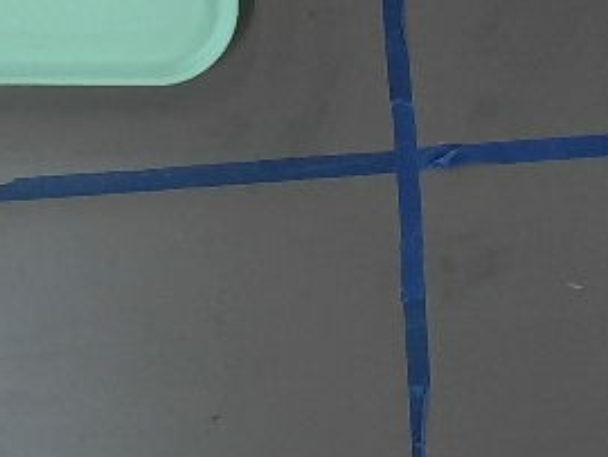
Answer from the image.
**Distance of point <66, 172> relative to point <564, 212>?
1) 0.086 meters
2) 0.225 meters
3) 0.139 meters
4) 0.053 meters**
2

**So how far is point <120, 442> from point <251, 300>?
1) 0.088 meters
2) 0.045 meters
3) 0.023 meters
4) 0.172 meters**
1

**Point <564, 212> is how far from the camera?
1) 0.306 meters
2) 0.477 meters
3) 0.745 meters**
2

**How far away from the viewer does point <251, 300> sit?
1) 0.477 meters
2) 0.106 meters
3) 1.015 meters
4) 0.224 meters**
1

